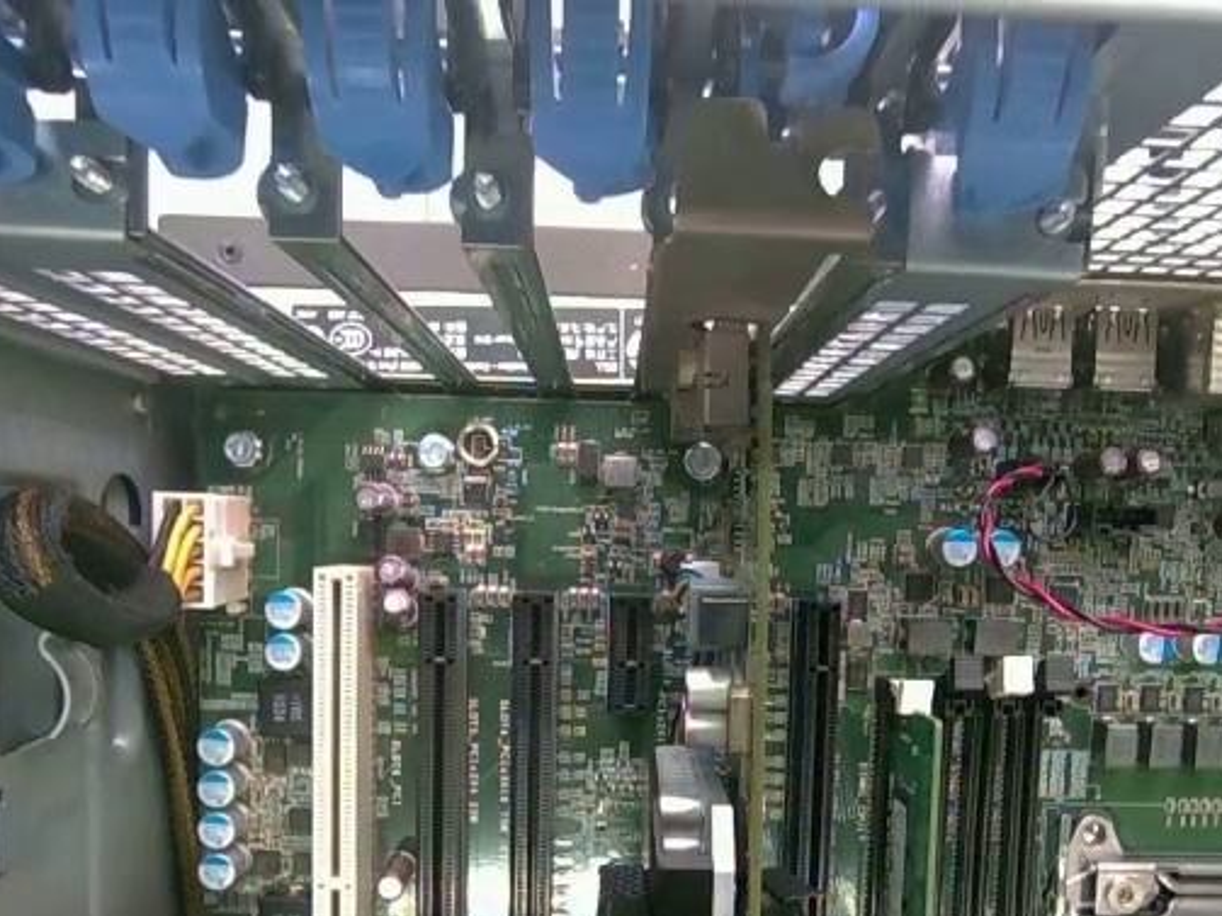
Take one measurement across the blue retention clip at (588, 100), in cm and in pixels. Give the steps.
True size ≈ 1.1 cm
Opposite edges: (533, 100), (649, 100)
Apparent size = 649 - 533 = 116 px
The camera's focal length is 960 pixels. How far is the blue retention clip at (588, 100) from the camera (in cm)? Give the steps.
Distance = focal length * true size / apparent size = 960 * 1.1 / 116 = 9.1 cm
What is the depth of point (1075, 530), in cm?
21.3
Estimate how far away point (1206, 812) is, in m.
0.220
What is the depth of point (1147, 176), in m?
0.128
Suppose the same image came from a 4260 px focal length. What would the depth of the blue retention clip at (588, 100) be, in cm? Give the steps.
Distance = focal length * true size / apparent size = 4260 * 1.1 / 116 = 40.4 cm
